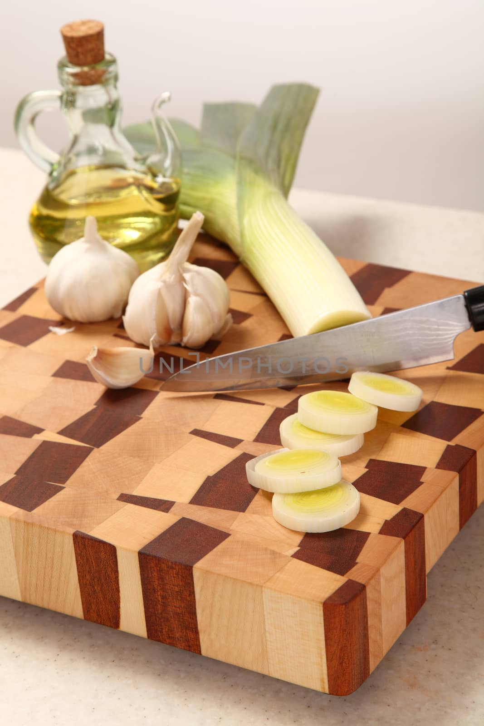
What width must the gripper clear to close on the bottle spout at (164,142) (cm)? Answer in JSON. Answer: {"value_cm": 1.5}
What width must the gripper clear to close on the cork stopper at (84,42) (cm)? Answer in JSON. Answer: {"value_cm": 2.5}
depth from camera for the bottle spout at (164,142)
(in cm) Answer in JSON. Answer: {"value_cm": 88.9}
